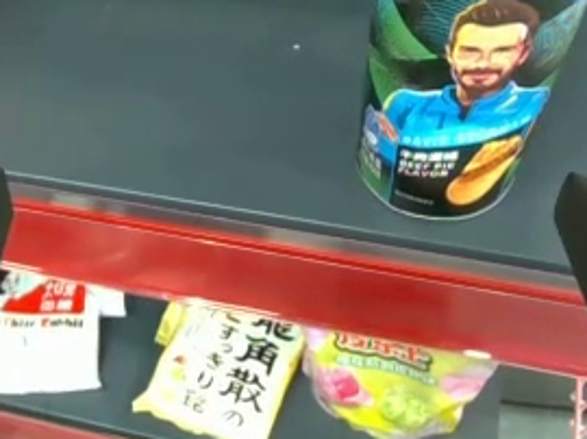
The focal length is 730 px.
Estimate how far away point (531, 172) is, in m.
0.304
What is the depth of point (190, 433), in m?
0.683
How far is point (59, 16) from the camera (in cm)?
40.1
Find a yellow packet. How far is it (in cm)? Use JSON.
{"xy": [390, 385], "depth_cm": 60.0}
